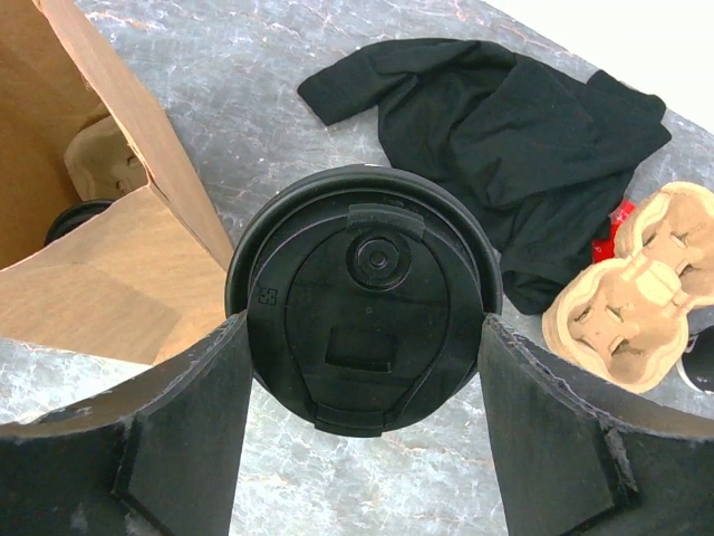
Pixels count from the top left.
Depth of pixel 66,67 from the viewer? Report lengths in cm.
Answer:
39.4
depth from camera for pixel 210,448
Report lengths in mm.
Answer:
104
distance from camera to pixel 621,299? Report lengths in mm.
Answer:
440
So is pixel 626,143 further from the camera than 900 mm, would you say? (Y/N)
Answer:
N
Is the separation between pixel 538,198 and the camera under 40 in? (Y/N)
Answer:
Y
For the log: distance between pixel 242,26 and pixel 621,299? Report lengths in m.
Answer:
0.514
